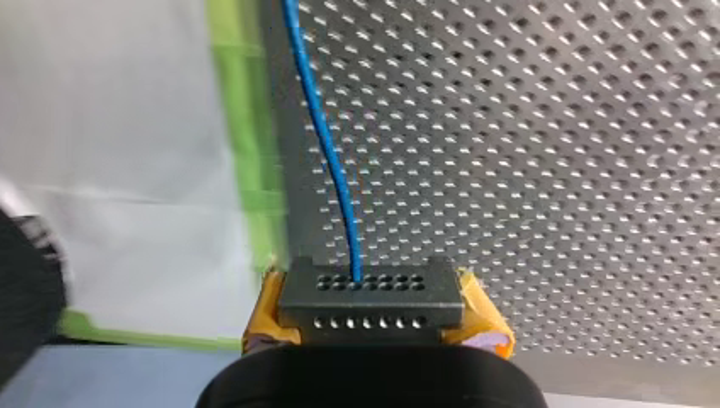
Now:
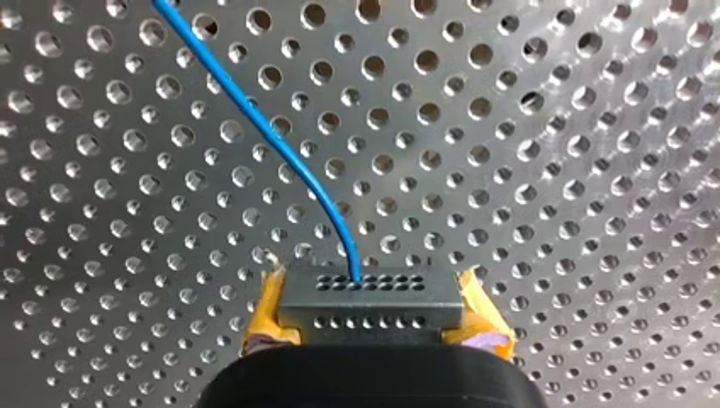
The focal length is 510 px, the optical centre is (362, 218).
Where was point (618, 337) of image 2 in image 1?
[677, 327]
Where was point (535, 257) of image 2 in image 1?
[633, 279]
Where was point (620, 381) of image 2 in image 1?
[675, 352]
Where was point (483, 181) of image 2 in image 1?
[609, 239]
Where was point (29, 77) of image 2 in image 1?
[385, 170]
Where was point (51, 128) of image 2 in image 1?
[388, 192]
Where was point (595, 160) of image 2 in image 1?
[676, 236]
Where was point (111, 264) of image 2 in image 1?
[395, 254]
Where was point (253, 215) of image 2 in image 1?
[477, 240]
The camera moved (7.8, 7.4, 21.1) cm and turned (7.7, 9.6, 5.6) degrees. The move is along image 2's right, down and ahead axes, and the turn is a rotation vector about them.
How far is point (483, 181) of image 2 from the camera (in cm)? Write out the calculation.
In image 1: (609, 239)
Lens distortion: small
Without the rotation = (609, 239) rotated by (-7.7, -9.6, -5.6) degrees = (517, 286)
Shift in y = 286 - 181 = 105 px
Pixels from centre = 286 - 218 = 68 px
Depth = (focal length × move down - pixels from centre × move ahead) / shift = (510 × 7.4 - 68 × 21.1) / 105 = (3774 - 1434.8) / 105 = 2339.2 / 105 = 22.3 cm
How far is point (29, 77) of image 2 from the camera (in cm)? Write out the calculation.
In image 1: (385, 170)
Lens distortion: small
Without the rotation = (385, 170) rotated by (-7.7, -9.6, -5.6) degrees = (298, 241)
Shift in x = 298 - 29 = 269 px
Pixels from centre = 298 - 362 = -64 px
Depth = (focal length × move right - pixels from centre × move ahead) / shift = (510 × 7.8 - (-64) × 21.1) / 269 = (3978 - (-1350.4)) / 269 = 5328.4 / 269 = 19.8 cm
